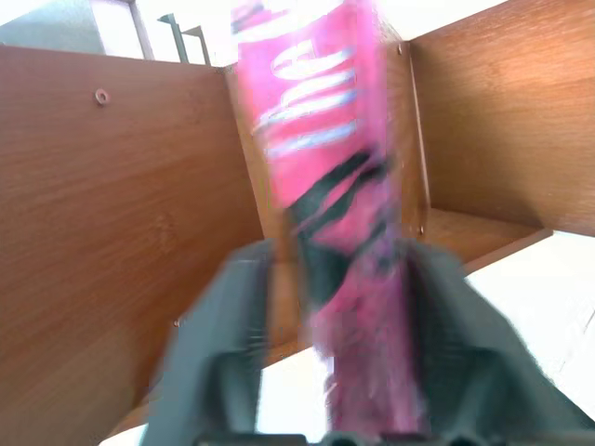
From the lens, the book at 320,159 is about 6.8 centimeters away.
In camera coordinates, pixel 368,290 has a depth of 7.3 centimeters.
Pixel 383,194 has a depth from the camera of 7.1 centimeters.
Along the camera's viewing axis, pixel 451,331 is 6.7 centimeters out.
Pixel 403,419 is at a depth of 7.9 centimeters.
